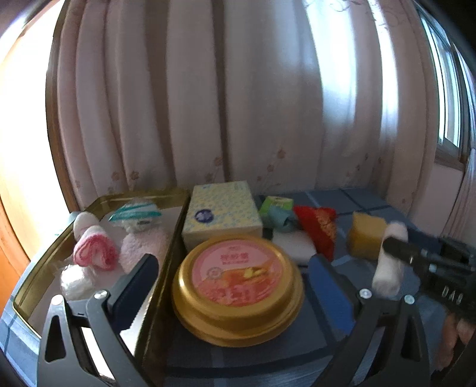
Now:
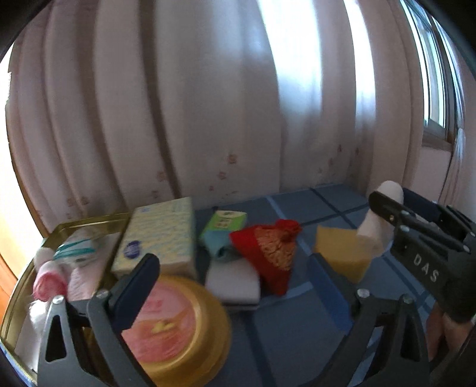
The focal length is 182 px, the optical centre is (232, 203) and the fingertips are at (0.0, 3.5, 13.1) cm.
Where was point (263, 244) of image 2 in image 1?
[319, 217]
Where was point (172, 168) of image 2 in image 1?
[227, 155]
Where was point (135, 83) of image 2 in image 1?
[206, 74]
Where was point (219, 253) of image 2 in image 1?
[284, 223]
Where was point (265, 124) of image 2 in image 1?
[310, 127]
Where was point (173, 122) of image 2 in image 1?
[237, 115]
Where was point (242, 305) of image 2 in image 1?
[302, 266]
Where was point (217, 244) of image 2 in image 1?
[282, 215]
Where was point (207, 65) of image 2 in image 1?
[270, 70]
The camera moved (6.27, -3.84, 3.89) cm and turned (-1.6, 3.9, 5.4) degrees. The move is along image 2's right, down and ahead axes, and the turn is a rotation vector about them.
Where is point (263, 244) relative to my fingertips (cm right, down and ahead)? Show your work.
Match in image 1: (319, 217)
Lens distortion: too large to triangulate
Estimated depth ~ 17.4 cm
Right of the camera = (x - centre x) * depth / focal length = (263 - 232) * 17.4 / 182 = 3.0 cm
Down from the camera = (y - centre y) * depth / focal length = (244 - 203) * 17.4 / 182 = 3.9 cm
From the fingertips = (right, down, depth) - fingertips = (3.0, 3.9, 17.4) - (0.0, 3.5, 13.1) = (3.0, 0.4, 4.3) cm
Would closing now pinch that exact spot? no
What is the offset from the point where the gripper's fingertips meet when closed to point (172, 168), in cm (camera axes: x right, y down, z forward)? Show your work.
Match in image 1: (227, 155)
Lens distortion: too large to triangulate
Estimated depth ~ 29.8 cm
Right of the camera ~ -10.5 cm
Down from the camera ~ -6.2 cm
From the fingertips = (right, down, depth) - fingertips = (-10.5, -6.2, 29.8) - (0.0, 3.5, 13.1) = (-10.5, -9.7, 16.7) cm
Would closing now pinch that exact spot? no
